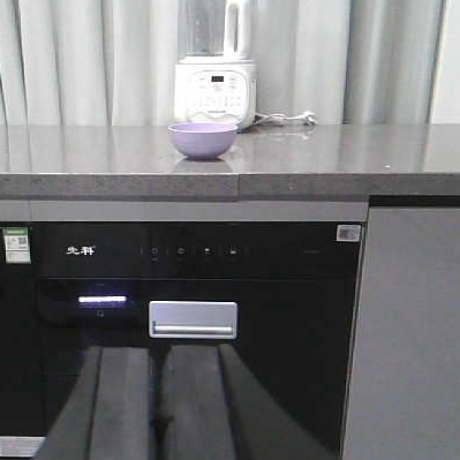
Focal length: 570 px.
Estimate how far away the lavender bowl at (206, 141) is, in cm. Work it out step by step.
Real size ~ 11.4 cm
Edge pixels: (172, 141), (233, 141)
Size in the image = 233 - 172 = 61 px
Depth = focal length * real size / size in the image = 570 * 11.4 / 61 = 106.5 cm
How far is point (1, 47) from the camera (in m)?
1.534
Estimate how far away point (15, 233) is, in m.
1.026
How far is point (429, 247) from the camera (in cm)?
101.7
